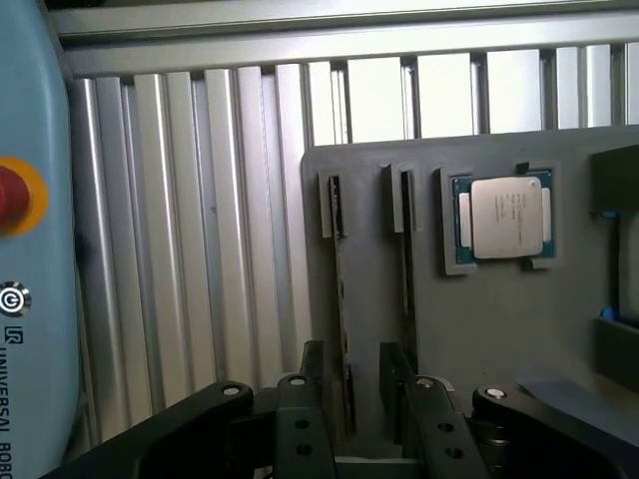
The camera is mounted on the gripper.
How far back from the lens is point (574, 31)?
roughly 221 millimeters
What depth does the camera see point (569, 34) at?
roughly 221 millimeters
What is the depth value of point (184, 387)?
roughly 232 millimeters
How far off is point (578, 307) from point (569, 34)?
roughly 156 millimeters
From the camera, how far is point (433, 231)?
roughly 220 millimeters
